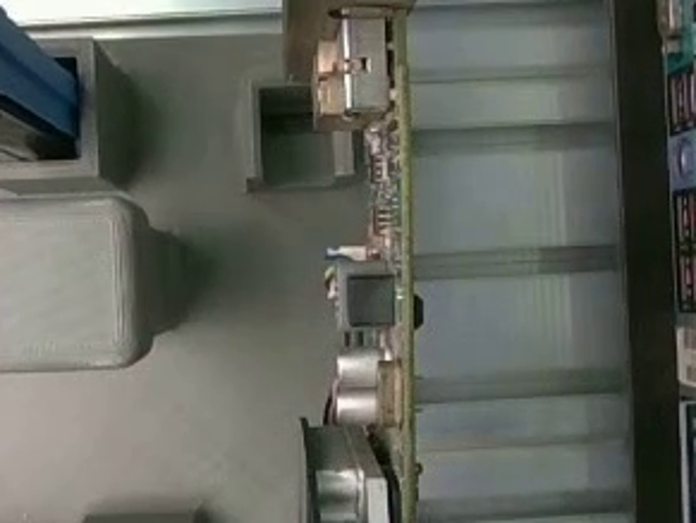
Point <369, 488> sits 135 mm from the camera.
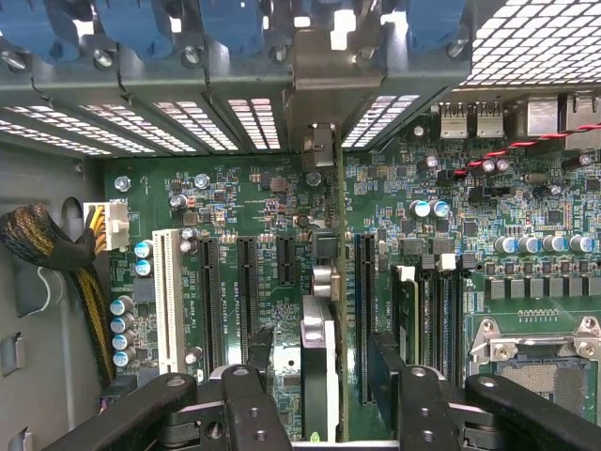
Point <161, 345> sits 184 mm from the camera.
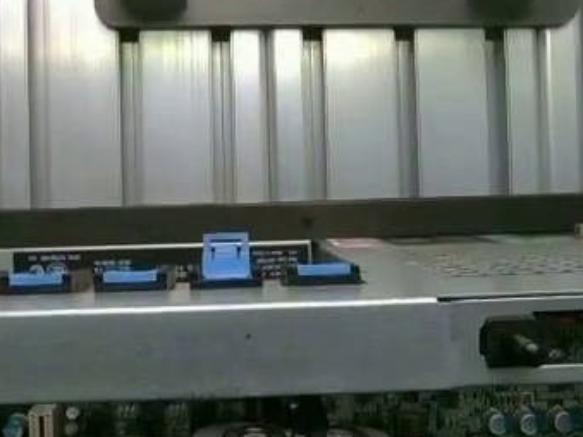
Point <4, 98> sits 281 mm from the camera.
